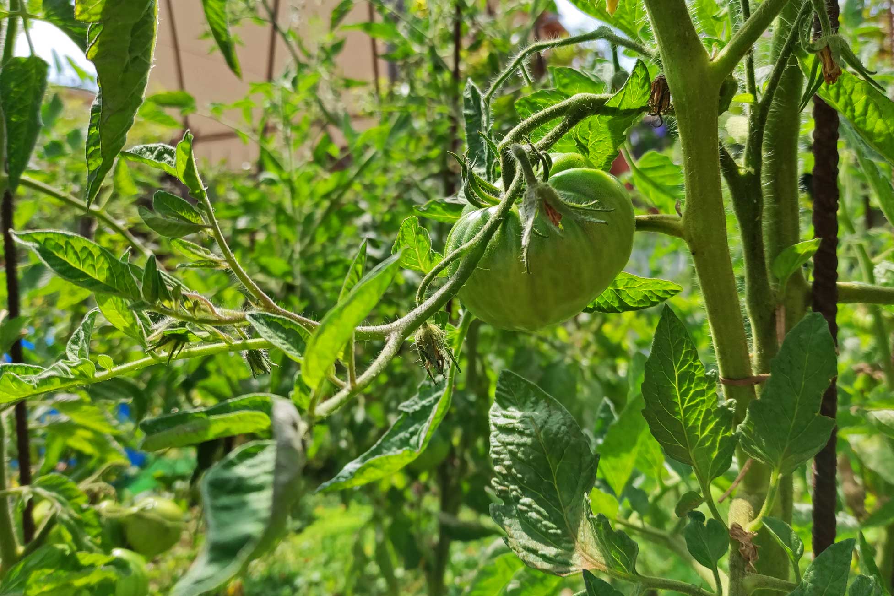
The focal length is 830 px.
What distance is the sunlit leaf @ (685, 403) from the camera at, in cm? 33.1
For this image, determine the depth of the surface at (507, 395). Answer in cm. 36.3
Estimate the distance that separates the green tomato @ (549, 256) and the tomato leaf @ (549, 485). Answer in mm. 99
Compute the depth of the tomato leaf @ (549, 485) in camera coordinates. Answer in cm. 34.3
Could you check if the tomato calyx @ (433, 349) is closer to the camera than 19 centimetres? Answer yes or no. No.
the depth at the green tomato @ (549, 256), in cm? 31.4
